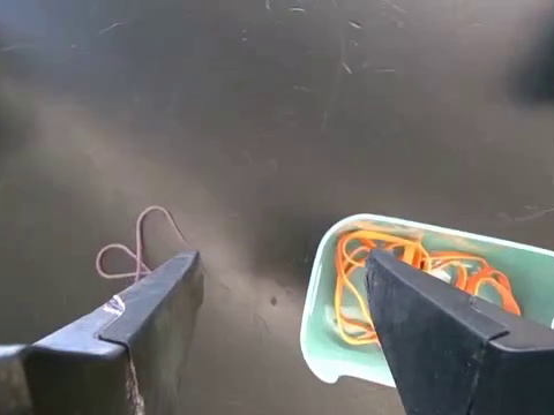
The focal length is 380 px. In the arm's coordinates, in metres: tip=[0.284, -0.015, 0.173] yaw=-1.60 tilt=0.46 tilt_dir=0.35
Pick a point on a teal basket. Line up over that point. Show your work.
Teal basket: at (549, 283)
Going straight down, the gripper lands at: (312, 248)
Offset right in the picture ~ 0.146 m
Offset up in the picture ~ -0.019 m
Picture right, in the arm's axes = (cos(yaw), sin(yaw)) = (cos(-1.60), sin(-1.60)) = (-0.029, -1.000)
Picture up, in the arm's axes = (-sin(yaw), cos(yaw)) = (1.000, -0.029)
Move = offset right * picture right + offset up * picture up = 0.146 * (-0.029, -1.000) + (-0.019) * (1.000, -0.029) = (-0.023, -0.145) m
New position = tip + move = (0.284, -0.015) + (-0.023, -0.145) = (0.261, -0.160) m
Length of the move = sqrt((-0.023)**2 + (-0.145)**2) = 0.147 m
Lined up before moving (within 0.02 m)? 0.147 >= 0.02, so no
